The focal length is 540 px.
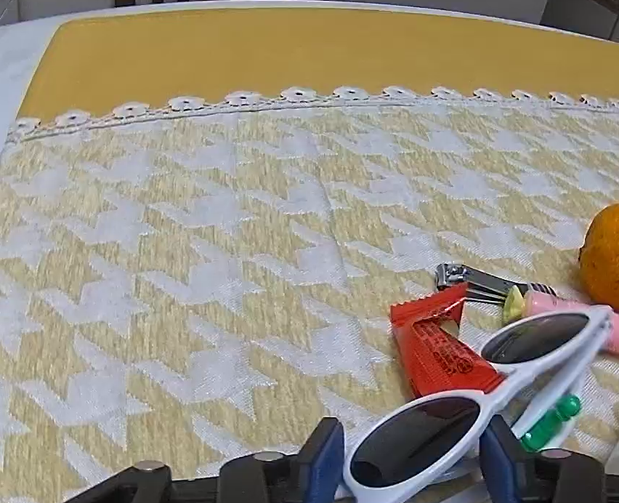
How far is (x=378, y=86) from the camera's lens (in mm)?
360

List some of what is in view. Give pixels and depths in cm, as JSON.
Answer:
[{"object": "white sunglasses", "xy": [475, 420], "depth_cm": 12.8}, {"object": "red snack packet", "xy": [442, 347], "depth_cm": 16.7}]

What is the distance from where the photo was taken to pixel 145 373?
184 mm

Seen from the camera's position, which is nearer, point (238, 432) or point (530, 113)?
point (238, 432)

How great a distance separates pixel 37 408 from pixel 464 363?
0.146 metres

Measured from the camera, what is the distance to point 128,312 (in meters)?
0.203

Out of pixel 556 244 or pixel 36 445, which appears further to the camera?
pixel 556 244

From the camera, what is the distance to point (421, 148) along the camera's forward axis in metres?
0.308

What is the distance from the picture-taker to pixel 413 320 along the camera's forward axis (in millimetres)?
190

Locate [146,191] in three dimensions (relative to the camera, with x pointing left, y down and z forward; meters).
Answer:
(0.080, -0.030, 0.256)

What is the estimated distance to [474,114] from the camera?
1.142ft

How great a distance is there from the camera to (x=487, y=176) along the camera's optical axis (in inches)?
11.59

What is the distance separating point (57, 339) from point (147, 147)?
0.421 ft

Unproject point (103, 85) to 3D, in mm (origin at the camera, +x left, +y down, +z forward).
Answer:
(139, -110, 332)

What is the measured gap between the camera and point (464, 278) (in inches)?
8.83

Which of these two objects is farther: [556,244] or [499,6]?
[499,6]

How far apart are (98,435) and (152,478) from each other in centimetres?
8.8

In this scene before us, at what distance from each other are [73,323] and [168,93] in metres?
0.181
